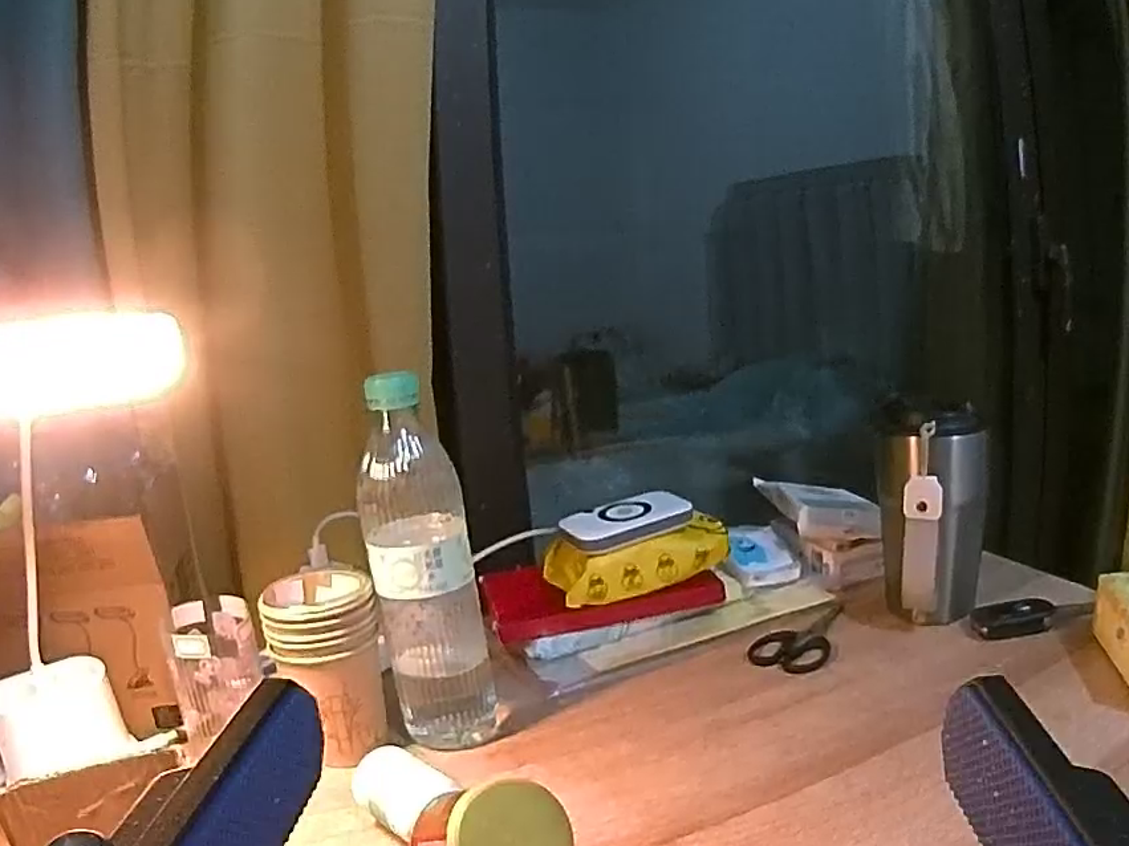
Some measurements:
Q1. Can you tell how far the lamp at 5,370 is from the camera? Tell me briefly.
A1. The range from the camera to the lamp at 5,370 is 29.2 centimetres.

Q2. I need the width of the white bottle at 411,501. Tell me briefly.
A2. The span of the white bottle at 411,501 from edge to edge is 6.0 centimetres.

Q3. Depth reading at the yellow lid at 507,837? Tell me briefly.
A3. From where the picture was taken, the yellow lid at 507,837 is about 31.3 centimetres away.

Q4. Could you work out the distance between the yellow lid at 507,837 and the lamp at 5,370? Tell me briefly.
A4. The yellow lid at 507,837 and the lamp at 5,370 sit about 30.6 centimetres from each other.

